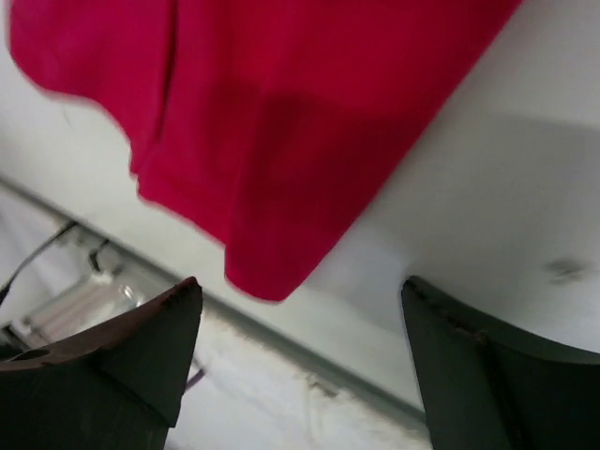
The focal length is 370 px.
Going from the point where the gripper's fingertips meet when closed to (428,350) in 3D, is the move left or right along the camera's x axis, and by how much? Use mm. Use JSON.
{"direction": "right", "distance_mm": 42}

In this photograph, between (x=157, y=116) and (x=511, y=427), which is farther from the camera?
(x=157, y=116)

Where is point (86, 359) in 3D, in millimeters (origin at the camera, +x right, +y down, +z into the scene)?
(-42, 25, 72)

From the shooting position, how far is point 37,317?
1.024ft

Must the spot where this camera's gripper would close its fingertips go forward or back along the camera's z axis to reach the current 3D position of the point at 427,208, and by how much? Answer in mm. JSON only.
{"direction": "back", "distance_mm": 23}

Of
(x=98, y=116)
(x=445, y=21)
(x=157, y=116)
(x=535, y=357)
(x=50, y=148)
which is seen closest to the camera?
(x=535, y=357)

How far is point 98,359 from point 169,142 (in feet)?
0.372

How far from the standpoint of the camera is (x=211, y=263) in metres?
0.238

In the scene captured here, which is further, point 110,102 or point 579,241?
point 110,102

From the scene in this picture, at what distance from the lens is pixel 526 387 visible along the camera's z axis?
6.6cm

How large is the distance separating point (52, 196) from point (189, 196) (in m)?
0.269

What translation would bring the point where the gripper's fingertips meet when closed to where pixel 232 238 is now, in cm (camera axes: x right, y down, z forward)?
(-3.1, -2.0, 2.5)

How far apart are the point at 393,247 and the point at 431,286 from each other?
23 mm

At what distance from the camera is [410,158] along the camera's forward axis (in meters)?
0.119

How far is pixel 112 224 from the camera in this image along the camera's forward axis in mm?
306

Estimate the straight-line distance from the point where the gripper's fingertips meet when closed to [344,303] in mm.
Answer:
40

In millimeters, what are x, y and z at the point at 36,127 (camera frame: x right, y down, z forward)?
(-216, -86, 297)

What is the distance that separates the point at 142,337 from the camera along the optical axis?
9.4cm

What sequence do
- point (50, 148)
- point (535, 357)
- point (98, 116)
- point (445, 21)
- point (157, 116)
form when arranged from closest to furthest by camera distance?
point (535, 357) < point (445, 21) < point (157, 116) < point (98, 116) < point (50, 148)

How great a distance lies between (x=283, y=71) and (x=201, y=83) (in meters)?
0.037

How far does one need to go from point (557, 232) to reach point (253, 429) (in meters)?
0.343

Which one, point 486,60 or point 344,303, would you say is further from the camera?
point 344,303

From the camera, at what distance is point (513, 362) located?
70mm

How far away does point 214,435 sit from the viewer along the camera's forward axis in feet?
1.553

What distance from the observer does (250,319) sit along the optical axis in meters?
0.247

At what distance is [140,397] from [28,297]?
69.3 centimetres

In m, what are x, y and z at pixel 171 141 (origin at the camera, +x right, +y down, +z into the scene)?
(-0.058, -0.040, 0.164)
